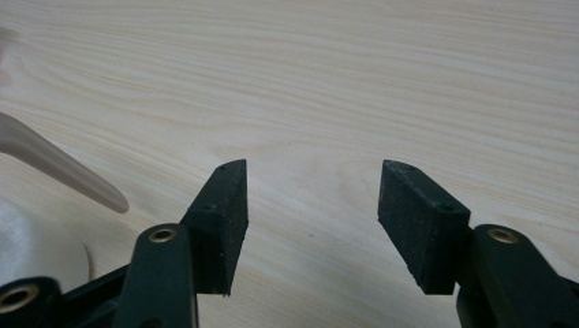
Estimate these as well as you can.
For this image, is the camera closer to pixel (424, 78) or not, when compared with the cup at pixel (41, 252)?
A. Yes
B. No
B

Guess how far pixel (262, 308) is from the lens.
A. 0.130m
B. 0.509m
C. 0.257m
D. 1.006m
A

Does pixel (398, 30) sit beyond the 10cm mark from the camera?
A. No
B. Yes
B

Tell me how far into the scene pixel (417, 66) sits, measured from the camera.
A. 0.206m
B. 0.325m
A

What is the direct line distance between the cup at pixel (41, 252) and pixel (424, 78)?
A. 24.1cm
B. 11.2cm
A

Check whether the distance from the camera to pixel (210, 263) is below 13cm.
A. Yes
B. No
A

